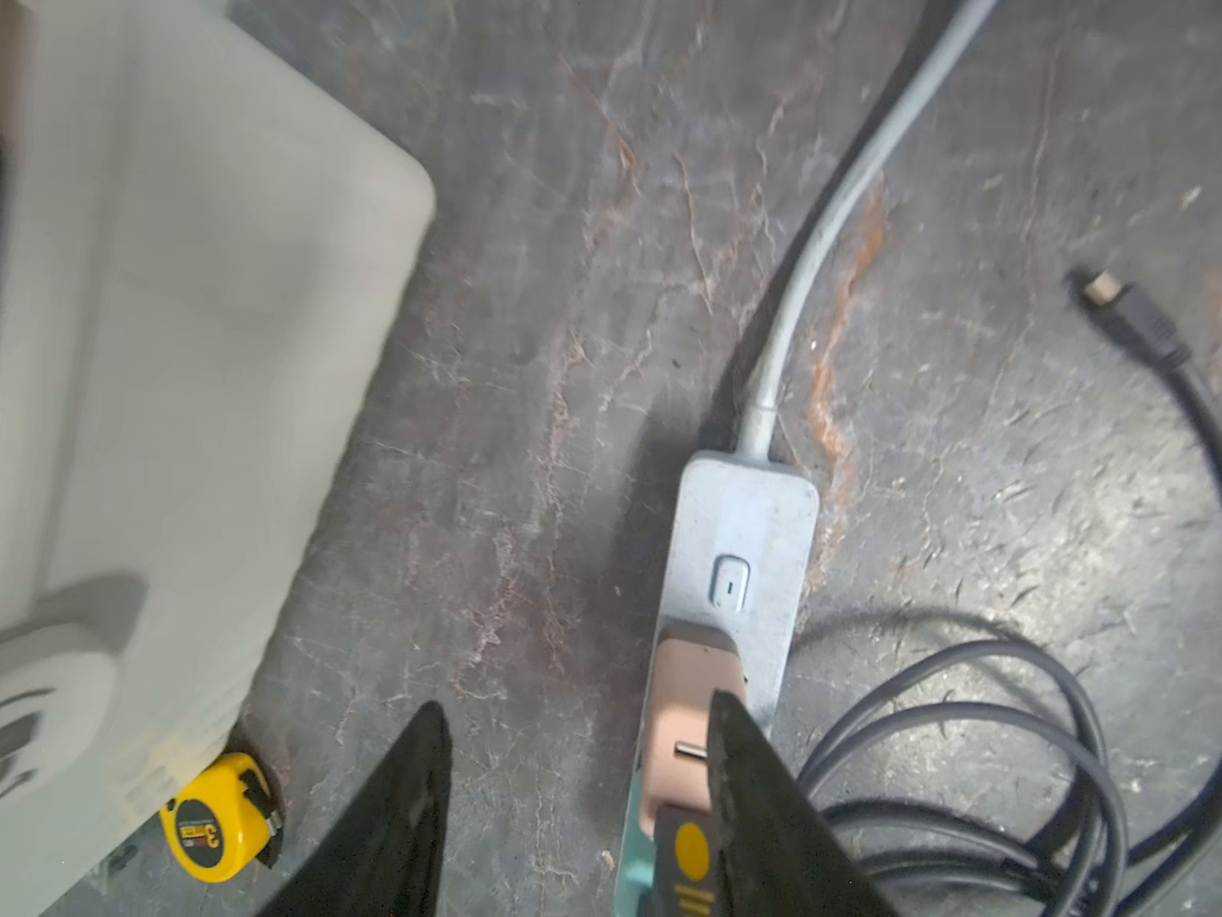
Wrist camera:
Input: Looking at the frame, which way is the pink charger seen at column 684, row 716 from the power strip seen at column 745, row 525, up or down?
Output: Down
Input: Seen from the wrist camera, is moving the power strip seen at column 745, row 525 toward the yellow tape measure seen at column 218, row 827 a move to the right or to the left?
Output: Left
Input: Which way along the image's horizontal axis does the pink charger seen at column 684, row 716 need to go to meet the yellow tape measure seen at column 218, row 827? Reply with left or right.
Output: Left
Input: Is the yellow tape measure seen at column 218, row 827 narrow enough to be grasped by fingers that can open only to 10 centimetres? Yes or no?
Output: Yes
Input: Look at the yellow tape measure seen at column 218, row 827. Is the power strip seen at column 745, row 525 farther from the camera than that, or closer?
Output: Closer
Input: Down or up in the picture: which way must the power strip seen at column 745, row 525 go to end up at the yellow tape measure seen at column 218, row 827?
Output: Down
